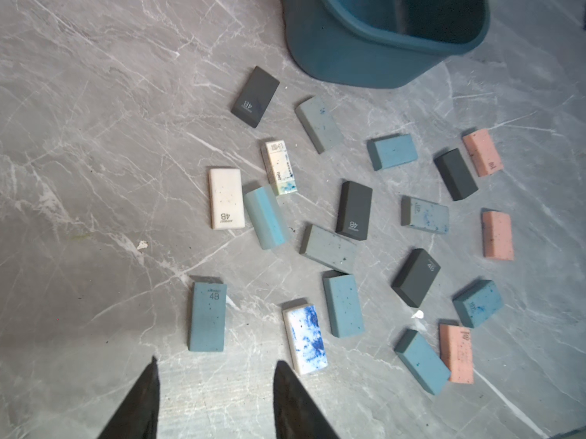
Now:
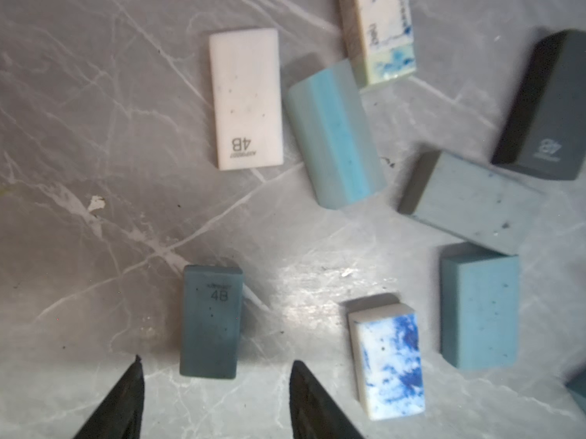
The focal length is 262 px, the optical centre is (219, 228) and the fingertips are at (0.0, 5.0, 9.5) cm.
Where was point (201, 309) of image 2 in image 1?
[204, 304]
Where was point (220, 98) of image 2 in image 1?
[215, 195]
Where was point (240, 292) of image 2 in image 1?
[225, 296]
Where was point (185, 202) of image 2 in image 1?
[194, 245]
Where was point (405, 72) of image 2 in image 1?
[293, 191]
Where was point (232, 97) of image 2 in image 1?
[220, 195]
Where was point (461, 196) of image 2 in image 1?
[324, 244]
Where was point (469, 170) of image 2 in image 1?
[324, 233]
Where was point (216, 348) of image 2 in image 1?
[212, 330]
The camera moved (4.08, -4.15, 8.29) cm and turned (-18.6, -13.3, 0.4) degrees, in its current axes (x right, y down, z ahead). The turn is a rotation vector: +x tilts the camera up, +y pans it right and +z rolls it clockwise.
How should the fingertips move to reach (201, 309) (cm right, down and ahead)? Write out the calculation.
In image 1: (204, 304)
Lens distortion: small
With the camera's turn undone = (204, 304) rotated by (18.6, 13.3, -0.4) degrees = (265, 217)
Shift in y = 217 − 309 = -92 px
Pixels from centre = 217 − 228 = -11 px
Depth = (focal length × move down − pixels from centre × move ahead) / shift = (262 × (-4.15) − (-11) × 8.29) / (-92) = (-1087.3 − (-91.19)) / (-92) = -996.11 / (-92) = 10.8 cm
Right of the camera ≈ -0.7 cm
Down from the camera ≈ 3.2 cm
Offset = (right, down, depth) − fingertips = (-0.7, 3.2, 10.8) − (0.0, 5.0, 9.5) = (-0.7, -1.8, 1.3) cm
Between the fingers? no
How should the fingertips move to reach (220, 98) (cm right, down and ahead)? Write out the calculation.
In image 1: (215, 195)
Lens distortion: small
With the camera's turn undone = (215, 195) rotated by (18.6, 13.3, -0.4) degrees = (280, 99)
Shift in x = 280 − 220 = 60 px
Pixels from centre = 280 − 219 = 61 px
Depth = (focal length × move right − pixels from centre × move ahead) / shift = (262 × 4.08 − 61 × 8.29) / 60 = (1068.96 − 505.69) / 60 = 563.27 / 60 = 9.4 cm
Right of the camera ≈ 0.1 cm
Down from the camera ≈ -4.4 cm
Offset = (right, down, depth) − fingertips = (0.1, -4.4, 9.4) − (0.0, 5.0, 9.5) = (0.1, -9.4, -0.1) cm
Between the fingers? no
